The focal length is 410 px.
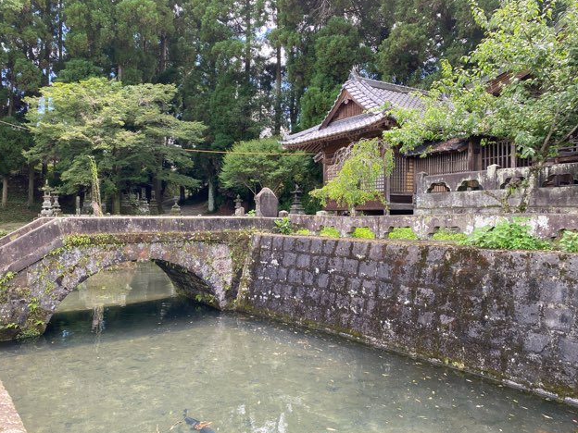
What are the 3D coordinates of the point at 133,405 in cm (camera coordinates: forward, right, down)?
(648, -244, 298)

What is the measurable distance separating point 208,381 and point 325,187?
7889 millimetres

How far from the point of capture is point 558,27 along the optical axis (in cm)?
1086

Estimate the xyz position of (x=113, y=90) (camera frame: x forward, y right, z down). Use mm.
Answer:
(27331, -11644, -8385)

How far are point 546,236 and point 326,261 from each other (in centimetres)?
476

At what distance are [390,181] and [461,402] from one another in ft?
38.6

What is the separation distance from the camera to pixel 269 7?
117 ft

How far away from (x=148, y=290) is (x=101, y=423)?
1035 centimetres

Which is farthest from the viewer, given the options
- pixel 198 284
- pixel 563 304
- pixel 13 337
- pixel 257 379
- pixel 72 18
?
pixel 72 18

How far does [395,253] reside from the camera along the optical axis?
884 cm

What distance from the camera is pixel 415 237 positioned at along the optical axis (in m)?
9.37

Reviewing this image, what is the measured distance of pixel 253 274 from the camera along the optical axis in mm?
12215

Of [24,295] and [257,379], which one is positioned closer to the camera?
[257,379]

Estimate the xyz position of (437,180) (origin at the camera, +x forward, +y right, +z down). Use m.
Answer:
(10.24, 3.69, -0.89)

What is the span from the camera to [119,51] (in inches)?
1276

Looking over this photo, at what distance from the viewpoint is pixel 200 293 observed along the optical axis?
1320 cm

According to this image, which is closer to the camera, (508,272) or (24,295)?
(508,272)

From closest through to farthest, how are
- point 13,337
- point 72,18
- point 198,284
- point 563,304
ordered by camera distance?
point 563,304
point 13,337
point 198,284
point 72,18

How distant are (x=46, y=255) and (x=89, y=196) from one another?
79.0 feet

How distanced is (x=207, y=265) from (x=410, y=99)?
1293cm

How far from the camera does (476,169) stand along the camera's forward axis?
13.9 meters

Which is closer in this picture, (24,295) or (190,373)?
(190,373)

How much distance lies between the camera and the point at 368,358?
320 inches
